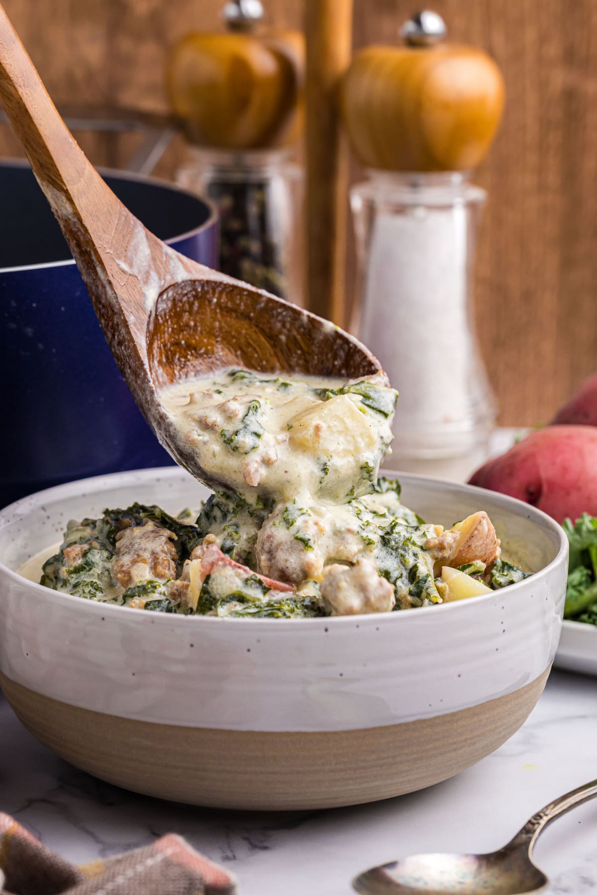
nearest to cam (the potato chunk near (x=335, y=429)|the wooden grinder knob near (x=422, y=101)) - the potato chunk
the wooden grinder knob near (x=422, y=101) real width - 59 millimetres
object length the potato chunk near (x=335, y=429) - 21 millimetres
